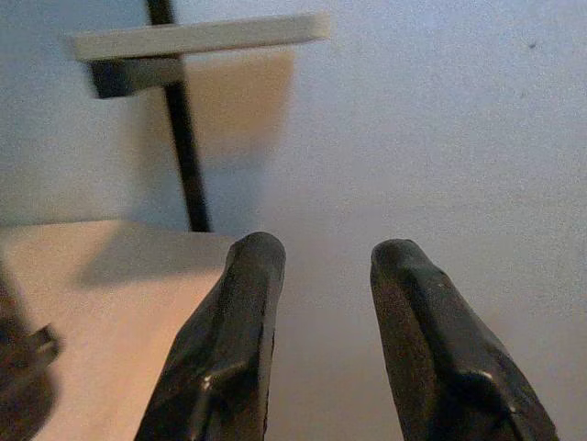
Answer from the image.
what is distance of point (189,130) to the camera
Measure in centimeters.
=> 41.0
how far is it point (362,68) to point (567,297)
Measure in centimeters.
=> 43.1
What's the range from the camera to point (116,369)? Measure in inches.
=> 9.3
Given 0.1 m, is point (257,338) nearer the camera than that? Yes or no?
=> Yes.
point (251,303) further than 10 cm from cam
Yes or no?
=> No.
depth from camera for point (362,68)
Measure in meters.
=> 0.387
